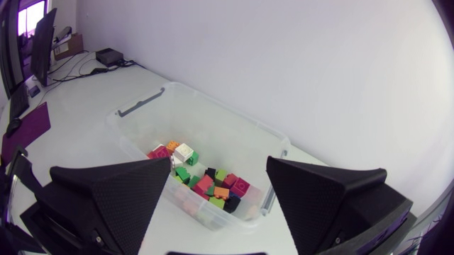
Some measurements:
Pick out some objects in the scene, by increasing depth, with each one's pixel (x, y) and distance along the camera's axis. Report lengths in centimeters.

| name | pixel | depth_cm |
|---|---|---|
| green toy block | [218, 202] | 29.4 |
| red toy block | [205, 183] | 30.6 |
| orange toy block | [219, 192] | 31.4 |
| red toy block | [240, 188] | 31.8 |
| green toy block | [195, 179] | 33.0 |
| green toy block | [181, 172] | 33.5 |
| clear plastic bin | [223, 137] | 33.6 |
| red toy block | [230, 180] | 34.2 |
| green toy block | [220, 176] | 34.6 |
| white toy block | [176, 163] | 35.1 |
| white toy block | [183, 152] | 35.4 |
| green toy block | [194, 159] | 37.7 |
| orange toy block | [172, 144] | 39.9 |

